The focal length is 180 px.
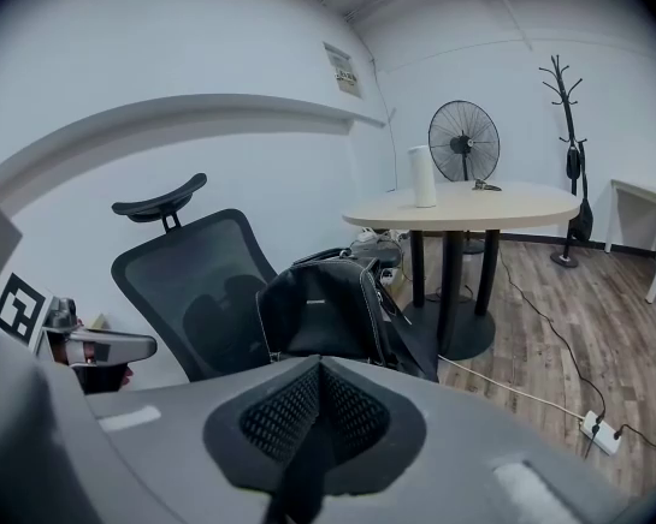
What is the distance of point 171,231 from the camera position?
1.795 ft

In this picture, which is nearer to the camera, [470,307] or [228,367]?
[228,367]

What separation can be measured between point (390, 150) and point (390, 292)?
154.0cm

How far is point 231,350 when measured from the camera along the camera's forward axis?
46.8 centimetres

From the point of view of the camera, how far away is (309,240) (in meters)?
1.291

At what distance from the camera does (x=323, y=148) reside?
1302 millimetres

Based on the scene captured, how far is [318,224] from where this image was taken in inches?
52.69

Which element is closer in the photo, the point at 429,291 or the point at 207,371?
the point at 207,371

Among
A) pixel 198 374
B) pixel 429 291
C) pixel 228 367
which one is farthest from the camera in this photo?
pixel 429 291

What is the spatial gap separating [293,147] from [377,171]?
39.28 inches

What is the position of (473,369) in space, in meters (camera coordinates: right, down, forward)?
(0.682, 0.487, 0.634)

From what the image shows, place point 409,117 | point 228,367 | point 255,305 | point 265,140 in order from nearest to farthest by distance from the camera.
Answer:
point 228,367, point 255,305, point 265,140, point 409,117

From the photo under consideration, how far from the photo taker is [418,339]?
1.336ft

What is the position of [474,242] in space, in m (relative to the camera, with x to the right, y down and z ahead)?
(1.658, -0.243, 1.751)

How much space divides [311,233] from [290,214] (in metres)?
0.213

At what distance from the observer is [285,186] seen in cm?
110.4

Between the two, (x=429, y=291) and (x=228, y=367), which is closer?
(x=228, y=367)

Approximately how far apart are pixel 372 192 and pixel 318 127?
80.8cm

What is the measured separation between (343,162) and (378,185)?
1.623 ft

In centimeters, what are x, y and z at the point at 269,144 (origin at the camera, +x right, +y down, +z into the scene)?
(-35.2, -72.0, 97.9)

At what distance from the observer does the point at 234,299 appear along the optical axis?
21.19 inches

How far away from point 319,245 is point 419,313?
84.0cm

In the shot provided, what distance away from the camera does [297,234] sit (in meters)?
1.208
